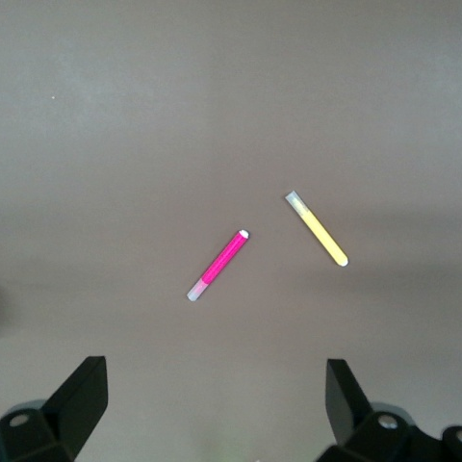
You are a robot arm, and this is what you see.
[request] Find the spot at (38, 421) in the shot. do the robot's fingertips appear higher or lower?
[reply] Higher
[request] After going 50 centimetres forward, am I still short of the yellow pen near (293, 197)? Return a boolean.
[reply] False
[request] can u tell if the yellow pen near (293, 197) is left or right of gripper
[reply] right
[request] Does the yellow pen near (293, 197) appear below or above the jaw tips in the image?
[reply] Above
